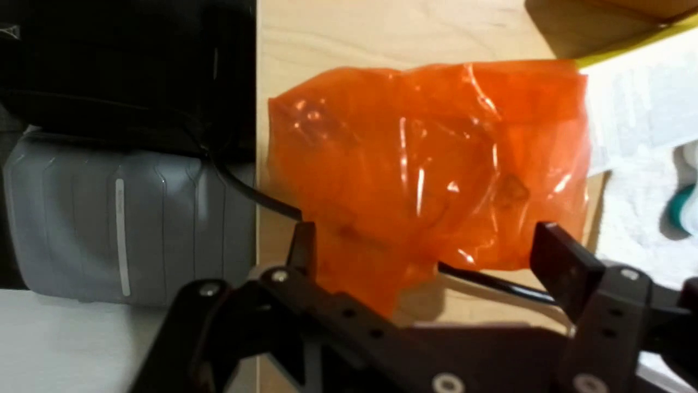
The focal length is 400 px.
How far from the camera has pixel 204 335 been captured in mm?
90

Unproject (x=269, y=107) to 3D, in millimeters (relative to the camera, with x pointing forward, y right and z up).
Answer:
(207, -42, 47)

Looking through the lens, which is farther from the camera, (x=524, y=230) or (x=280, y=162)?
(x=280, y=162)

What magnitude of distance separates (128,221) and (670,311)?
2.793 feet

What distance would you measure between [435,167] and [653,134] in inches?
4.30

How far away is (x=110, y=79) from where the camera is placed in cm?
68.8

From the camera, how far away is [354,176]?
18.5cm

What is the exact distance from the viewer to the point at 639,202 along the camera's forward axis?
232 mm

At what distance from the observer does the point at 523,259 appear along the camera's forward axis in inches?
6.61

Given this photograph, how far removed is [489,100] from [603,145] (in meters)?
0.062

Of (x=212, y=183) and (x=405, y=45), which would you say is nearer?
(x=405, y=45)

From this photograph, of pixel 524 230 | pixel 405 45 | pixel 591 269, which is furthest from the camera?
pixel 405 45

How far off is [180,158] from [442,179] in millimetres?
708

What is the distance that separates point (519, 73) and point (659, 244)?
15.2 cm

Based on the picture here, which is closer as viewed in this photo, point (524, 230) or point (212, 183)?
point (524, 230)

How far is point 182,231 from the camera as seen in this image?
2.593 ft

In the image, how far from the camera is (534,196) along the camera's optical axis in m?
0.170

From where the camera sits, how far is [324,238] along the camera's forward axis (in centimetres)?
19.5

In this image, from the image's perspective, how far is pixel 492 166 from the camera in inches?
6.64

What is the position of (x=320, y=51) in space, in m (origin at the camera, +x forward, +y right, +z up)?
(0.203, -0.016, 0.074)

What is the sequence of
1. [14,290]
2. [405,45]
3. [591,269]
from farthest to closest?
[14,290], [405,45], [591,269]

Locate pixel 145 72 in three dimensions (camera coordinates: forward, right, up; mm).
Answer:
(684, -352, 213)

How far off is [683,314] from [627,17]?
0.536 feet
